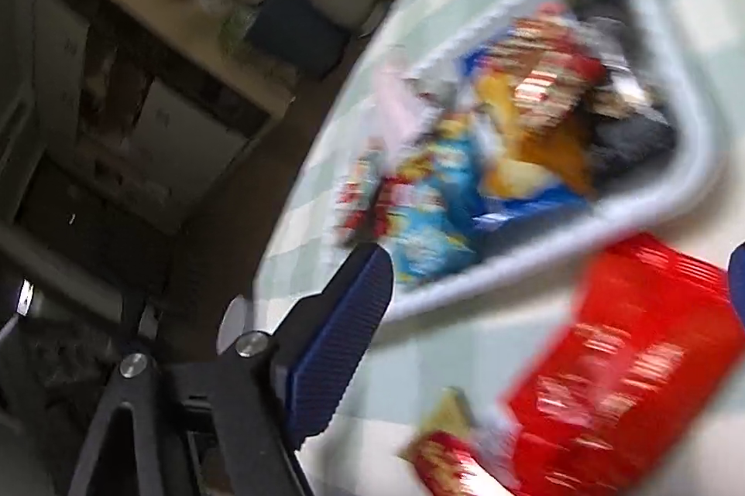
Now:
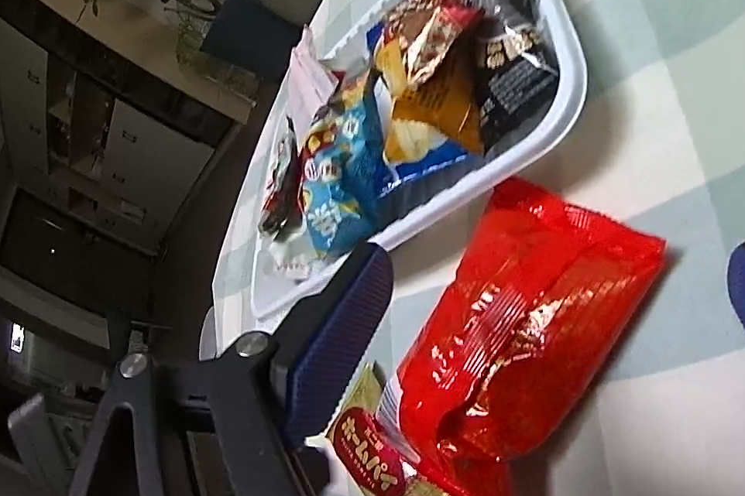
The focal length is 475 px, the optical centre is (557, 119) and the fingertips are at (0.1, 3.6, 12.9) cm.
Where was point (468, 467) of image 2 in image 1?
out of view
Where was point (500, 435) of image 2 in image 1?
[614, 466]
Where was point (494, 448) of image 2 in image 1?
[602, 478]
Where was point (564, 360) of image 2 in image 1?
[677, 399]
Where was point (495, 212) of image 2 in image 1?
[611, 258]
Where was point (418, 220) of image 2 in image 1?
[533, 260]
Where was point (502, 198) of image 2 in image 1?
[619, 246]
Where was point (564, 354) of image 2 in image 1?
[678, 394]
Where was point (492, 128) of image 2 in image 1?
[607, 176]
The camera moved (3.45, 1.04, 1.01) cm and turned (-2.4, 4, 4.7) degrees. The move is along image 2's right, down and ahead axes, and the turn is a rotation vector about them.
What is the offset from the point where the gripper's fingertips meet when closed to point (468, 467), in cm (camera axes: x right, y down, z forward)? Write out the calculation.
Match in image 1: out of view, so can't triangulate
Estimated depth ≈ 11.3 cm
Right of the camera ≈ -2.7 cm
Down from the camera ≈ 10.5 cm
From the fingertips = (right, down, depth) - fingertips = (-2.7, 10.5, 11.3) - (0.1, 3.6, 12.9) = (-2.8, 6.9, -1.6) cm
Between the fingers? no
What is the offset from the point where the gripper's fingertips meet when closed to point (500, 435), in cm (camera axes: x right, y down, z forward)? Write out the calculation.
Match in image 1: (614, 466)
Lens distortion: too large to triangulate
Estimated depth ≈ 11.6 cm
Right of the camera ≈ -1.7 cm
Down from the camera ≈ 9.2 cm
From the fingertips = (right, down, depth) - fingertips = (-1.7, 9.2, 11.6) - (0.1, 3.6, 12.9) = (-1.8, 5.6, -1.3) cm
Between the fingers? no
